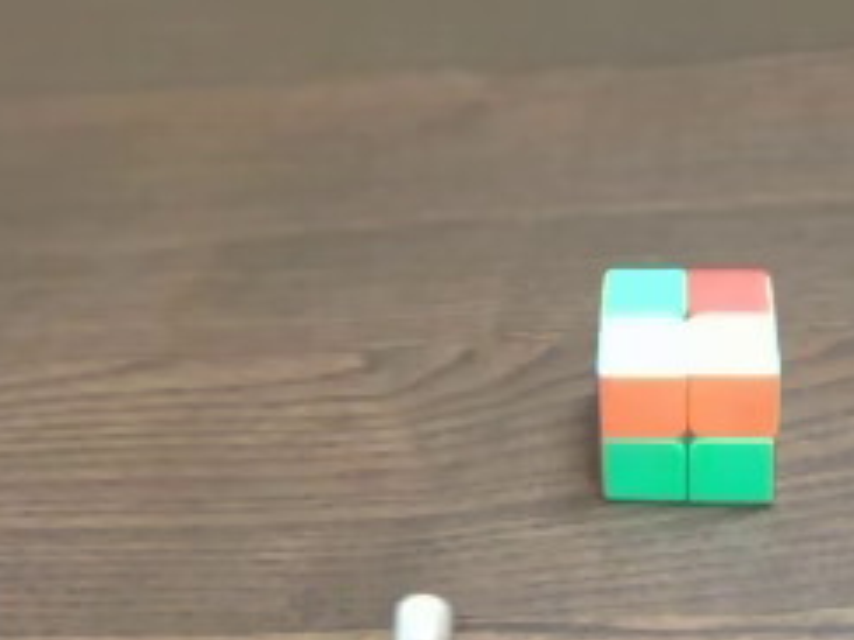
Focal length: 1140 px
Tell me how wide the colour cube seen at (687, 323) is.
Around 48mm

